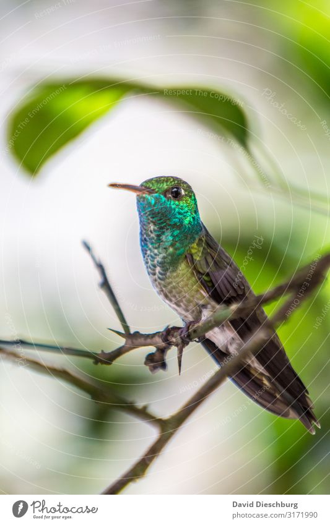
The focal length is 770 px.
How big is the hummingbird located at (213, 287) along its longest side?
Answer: About 89 millimetres
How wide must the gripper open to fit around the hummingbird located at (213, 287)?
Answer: About 22 millimetres
